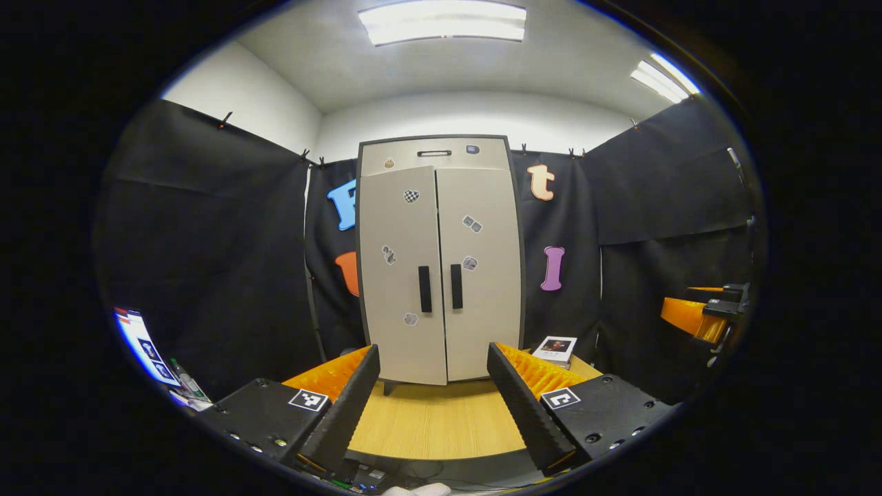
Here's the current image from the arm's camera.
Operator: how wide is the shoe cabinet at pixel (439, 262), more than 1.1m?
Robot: no
